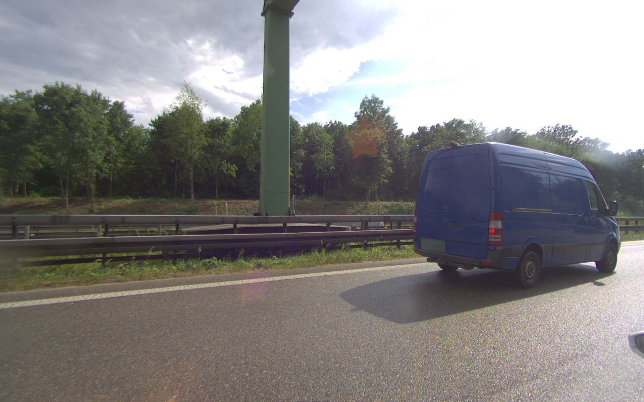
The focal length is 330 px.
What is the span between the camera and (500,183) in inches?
229

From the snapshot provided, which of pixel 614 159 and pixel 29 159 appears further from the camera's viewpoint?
pixel 614 159

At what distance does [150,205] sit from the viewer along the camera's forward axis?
1820 inches

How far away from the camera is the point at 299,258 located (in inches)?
315

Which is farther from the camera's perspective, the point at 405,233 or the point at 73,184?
the point at 73,184

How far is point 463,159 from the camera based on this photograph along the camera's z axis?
18.6 feet

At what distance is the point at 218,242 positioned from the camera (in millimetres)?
7445

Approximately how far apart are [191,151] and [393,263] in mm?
42422

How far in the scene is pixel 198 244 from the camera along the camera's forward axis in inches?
284

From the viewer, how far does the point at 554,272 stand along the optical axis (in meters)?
7.57

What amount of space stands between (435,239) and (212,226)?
200 inches

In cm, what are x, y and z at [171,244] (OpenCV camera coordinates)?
(-323, 83, 696)

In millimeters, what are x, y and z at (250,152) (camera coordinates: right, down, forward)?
(-9787, -6407, 43475)

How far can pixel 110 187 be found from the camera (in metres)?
60.7

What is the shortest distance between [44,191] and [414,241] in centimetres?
6744

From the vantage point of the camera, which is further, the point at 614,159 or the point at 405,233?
the point at 614,159

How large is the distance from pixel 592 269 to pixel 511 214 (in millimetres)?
3789

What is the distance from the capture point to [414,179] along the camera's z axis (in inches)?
257

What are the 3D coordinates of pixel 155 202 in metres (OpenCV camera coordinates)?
(-24.06, -0.18, 47.12)

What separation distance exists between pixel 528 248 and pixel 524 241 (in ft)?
0.84

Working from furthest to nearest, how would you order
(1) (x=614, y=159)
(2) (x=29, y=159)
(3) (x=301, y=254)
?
1. (1) (x=614, y=159)
2. (2) (x=29, y=159)
3. (3) (x=301, y=254)

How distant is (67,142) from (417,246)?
156 ft

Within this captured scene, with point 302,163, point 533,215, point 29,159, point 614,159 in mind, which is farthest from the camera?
point 614,159
